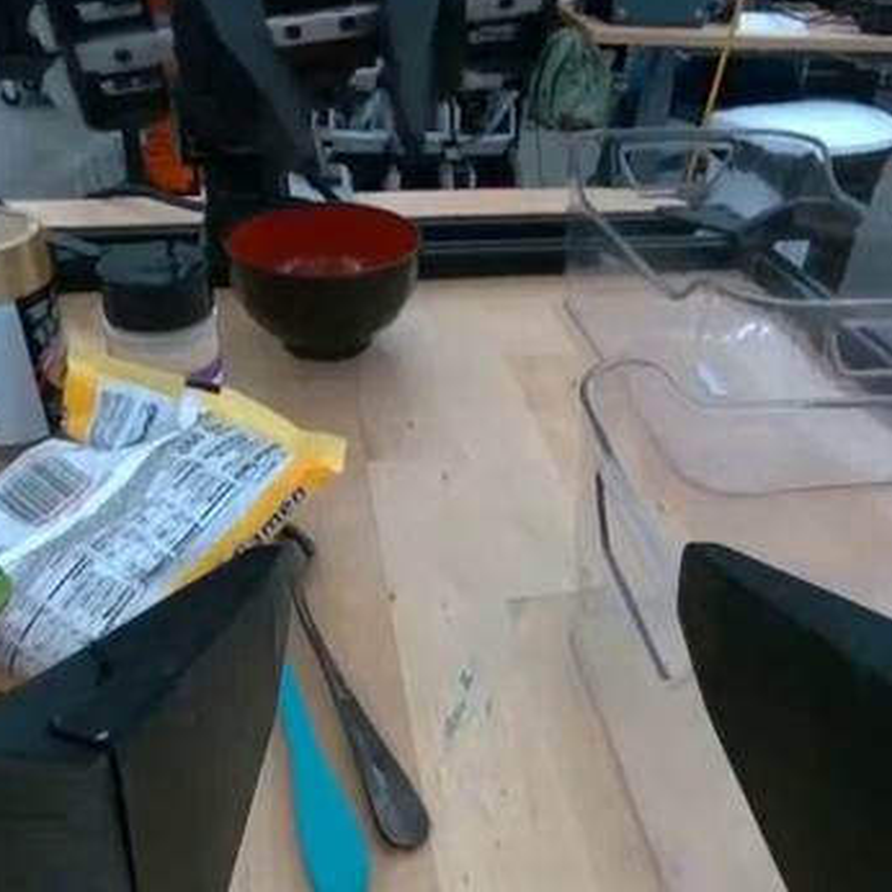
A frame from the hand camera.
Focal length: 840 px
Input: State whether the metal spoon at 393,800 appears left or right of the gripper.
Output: Left
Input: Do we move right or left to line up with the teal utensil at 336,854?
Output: Left
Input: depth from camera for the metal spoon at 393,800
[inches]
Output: 10.3 inches
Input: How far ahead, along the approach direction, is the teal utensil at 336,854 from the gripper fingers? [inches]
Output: 3.6 inches
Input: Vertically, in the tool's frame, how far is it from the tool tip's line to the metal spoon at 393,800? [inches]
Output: Down: 5.7 inches
